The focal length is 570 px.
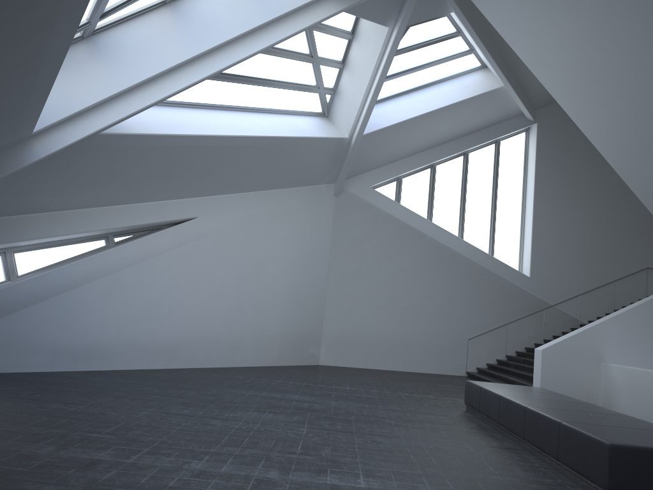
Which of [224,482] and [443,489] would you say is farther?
[443,489]

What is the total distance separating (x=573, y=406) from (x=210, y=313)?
28.9ft

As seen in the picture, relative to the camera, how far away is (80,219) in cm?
1145

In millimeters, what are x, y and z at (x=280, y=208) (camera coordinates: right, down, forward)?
(-1330, -1069, 16490)

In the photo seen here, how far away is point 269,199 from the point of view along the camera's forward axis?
16.2 metres

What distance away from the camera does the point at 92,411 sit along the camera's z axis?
287 inches

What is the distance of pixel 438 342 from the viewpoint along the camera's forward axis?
19.4 meters

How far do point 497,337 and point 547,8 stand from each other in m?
12.2

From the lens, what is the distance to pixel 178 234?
1331 centimetres

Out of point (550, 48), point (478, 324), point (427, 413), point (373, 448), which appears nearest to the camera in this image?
point (373, 448)

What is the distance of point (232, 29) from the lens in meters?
10.6

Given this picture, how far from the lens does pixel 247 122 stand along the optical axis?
1404 centimetres

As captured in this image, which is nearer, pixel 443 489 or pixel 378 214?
pixel 443 489

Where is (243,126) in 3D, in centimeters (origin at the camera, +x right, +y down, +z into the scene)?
(-201, -288, 1379)

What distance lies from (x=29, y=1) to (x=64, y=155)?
6474mm

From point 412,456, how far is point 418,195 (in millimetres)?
14765

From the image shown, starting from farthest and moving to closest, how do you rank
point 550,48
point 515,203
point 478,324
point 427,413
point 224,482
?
point 515,203, point 478,324, point 550,48, point 427,413, point 224,482

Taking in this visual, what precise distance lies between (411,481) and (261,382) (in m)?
7.06

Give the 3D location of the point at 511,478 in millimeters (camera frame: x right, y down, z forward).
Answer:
(1944, 2454, 5954)

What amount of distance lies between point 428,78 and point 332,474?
51.1 ft

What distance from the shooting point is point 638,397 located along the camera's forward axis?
11781mm

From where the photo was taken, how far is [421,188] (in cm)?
2053

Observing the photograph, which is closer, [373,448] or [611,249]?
[373,448]
